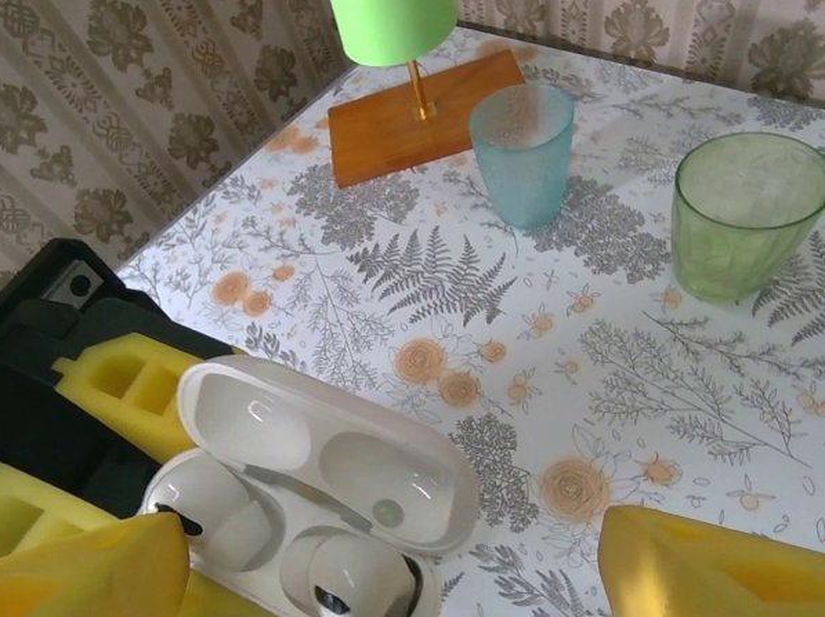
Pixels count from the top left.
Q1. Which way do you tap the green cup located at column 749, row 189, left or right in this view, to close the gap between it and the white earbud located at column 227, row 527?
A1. Left

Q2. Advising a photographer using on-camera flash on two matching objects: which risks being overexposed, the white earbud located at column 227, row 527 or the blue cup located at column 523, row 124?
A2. The white earbud

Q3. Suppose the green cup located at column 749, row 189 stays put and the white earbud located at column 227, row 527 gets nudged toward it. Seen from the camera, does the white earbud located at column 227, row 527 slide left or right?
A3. Right

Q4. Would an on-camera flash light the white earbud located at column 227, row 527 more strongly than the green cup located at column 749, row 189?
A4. Yes

